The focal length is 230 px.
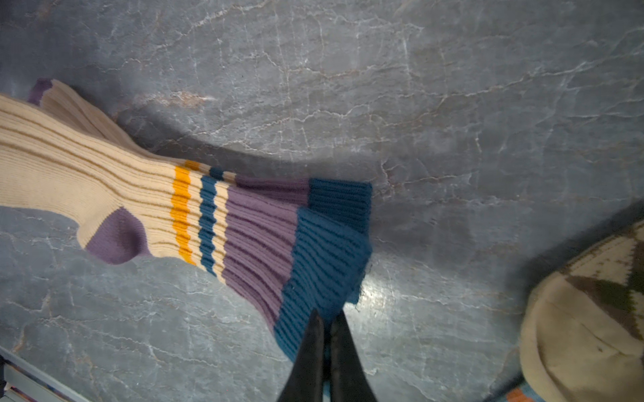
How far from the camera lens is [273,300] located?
0.139m

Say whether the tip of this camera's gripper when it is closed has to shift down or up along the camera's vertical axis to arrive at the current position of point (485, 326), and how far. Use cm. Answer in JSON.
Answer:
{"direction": "down", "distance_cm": 2.2}

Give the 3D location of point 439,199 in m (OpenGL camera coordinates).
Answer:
(0.068, -0.002, -0.133)

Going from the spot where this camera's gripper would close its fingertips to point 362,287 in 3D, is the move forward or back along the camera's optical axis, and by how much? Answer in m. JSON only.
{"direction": "forward", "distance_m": 0.054}

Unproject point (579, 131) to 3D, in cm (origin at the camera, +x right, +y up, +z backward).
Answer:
(12.9, 3.0, -11.4)

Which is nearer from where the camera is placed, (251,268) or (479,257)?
(479,257)

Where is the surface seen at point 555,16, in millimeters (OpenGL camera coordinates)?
(116, 83, -112)

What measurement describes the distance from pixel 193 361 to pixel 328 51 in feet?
0.817

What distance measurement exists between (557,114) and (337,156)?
116 millimetres

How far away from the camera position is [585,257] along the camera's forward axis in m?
0.112

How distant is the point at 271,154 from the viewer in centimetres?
15.6

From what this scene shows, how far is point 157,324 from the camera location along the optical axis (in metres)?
0.197

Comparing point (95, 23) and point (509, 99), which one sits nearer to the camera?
point (509, 99)

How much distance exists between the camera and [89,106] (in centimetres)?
18.7

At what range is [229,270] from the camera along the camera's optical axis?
0.159 meters

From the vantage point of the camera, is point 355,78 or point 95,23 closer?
point 355,78

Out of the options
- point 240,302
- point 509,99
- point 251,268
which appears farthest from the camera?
point 240,302

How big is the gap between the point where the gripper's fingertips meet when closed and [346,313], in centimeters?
6.5

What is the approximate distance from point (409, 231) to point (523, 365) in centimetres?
8.4

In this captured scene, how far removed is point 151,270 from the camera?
0.630 ft

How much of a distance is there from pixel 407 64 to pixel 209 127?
0.139 meters

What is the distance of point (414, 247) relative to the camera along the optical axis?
0.139 m

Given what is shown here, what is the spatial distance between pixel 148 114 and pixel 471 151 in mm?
230

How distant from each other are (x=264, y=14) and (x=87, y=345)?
322mm

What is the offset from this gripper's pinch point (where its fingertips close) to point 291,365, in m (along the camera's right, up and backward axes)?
(-0.024, -0.068, -0.073)

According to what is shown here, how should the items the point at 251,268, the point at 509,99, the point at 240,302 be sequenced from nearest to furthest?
the point at 509,99
the point at 251,268
the point at 240,302

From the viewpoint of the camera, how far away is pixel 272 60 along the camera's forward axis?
0.150 m
